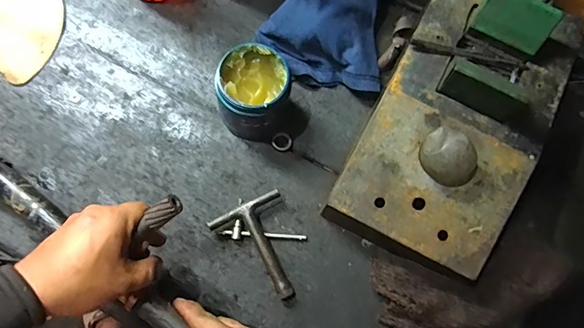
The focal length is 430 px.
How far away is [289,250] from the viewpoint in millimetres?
552

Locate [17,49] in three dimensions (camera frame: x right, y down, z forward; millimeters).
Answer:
(-392, -164, 592)

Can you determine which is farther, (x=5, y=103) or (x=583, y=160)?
(x=583, y=160)

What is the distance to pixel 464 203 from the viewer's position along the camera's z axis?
483 mm

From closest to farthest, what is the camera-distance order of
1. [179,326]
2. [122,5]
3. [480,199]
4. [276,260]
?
[179,326]
[480,199]
[276,260]
[122,5]

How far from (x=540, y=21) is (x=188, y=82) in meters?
0.44

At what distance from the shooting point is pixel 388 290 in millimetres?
518

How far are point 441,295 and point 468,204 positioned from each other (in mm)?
122

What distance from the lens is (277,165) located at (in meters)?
0.58

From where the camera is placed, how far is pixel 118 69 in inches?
23.58

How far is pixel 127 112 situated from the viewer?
58.4 centimetres

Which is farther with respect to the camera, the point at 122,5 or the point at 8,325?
the point at 122,5

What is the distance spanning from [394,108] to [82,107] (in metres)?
0.42

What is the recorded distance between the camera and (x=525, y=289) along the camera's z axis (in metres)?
0.51

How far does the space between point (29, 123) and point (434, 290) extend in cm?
57.4

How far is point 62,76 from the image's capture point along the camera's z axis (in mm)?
588

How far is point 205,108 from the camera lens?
593 mm

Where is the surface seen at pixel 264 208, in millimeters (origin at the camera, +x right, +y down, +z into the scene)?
(-36, 57, 559)

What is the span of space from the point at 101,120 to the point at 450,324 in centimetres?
51.6

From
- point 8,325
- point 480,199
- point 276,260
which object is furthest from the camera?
point 276,260

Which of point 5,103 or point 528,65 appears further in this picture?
point 5,103

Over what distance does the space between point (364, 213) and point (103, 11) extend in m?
0.47

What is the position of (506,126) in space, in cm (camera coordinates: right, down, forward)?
(23.9, -4.3, 48.9)
